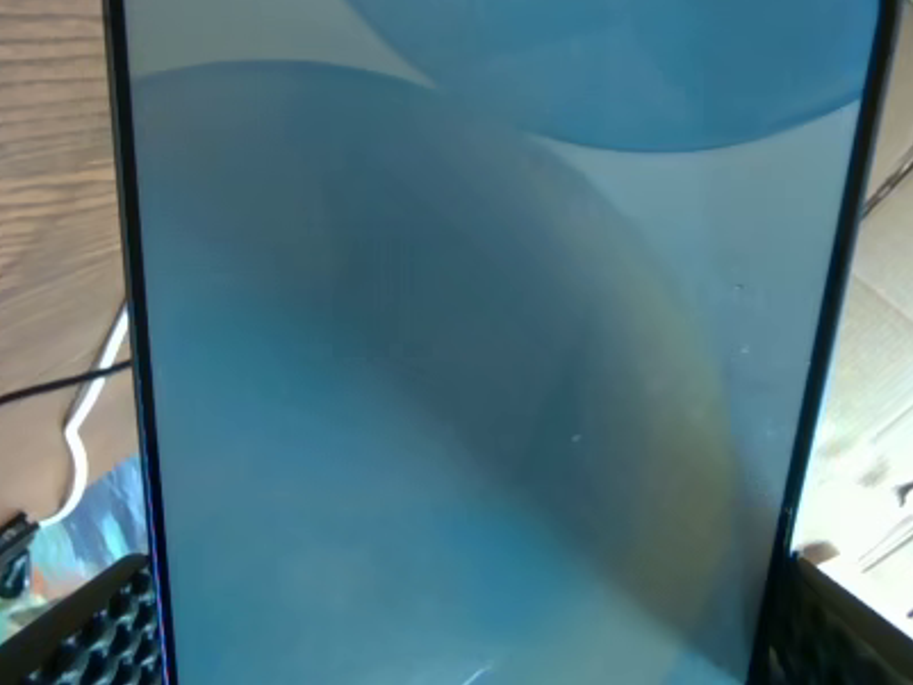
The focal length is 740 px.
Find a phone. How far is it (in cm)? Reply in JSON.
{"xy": [492, 142], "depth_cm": 7.4}
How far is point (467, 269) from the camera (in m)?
0.078
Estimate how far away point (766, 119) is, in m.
0.072
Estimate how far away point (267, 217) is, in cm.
7.7
